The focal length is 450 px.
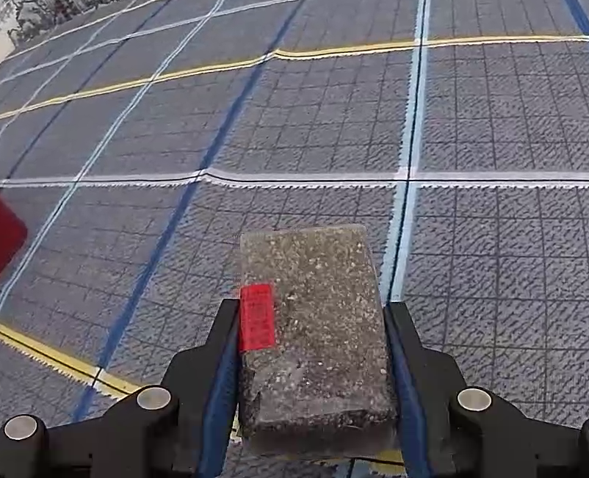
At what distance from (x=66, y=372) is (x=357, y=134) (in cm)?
17.2

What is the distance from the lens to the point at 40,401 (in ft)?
0.550

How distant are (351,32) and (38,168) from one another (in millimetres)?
252

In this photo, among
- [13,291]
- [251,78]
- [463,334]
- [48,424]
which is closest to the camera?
[463,334]

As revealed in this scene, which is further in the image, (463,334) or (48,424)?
(48,424)

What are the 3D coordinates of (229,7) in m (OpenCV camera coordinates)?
(-0.064, -0.219, 0.388)

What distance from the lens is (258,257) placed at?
4.86 inches

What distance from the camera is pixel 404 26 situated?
0.262 m

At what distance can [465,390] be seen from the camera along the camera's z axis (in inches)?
3.27

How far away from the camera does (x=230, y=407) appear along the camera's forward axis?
9.2cm

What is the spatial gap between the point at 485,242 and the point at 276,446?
0.329 ft

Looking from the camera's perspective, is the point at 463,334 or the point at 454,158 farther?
the point at 454,158

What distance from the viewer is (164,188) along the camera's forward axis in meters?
0.231

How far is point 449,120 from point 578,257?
0.091 meters

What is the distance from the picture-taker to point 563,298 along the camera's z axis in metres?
0.127

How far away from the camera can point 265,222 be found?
192 mm

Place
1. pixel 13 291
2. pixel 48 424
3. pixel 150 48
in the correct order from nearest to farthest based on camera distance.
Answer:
pixel 48 424 < pixel 13 291 < pixel 150 48

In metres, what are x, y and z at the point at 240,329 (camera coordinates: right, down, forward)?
(-0.013, 0.023, 0.111)

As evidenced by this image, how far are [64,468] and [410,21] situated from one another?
0.960 ft

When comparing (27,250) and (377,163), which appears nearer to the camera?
(377,163)

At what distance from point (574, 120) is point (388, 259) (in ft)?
0.356

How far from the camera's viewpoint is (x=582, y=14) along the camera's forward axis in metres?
0.217

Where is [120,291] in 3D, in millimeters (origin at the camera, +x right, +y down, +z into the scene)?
(-78, 25, 194)
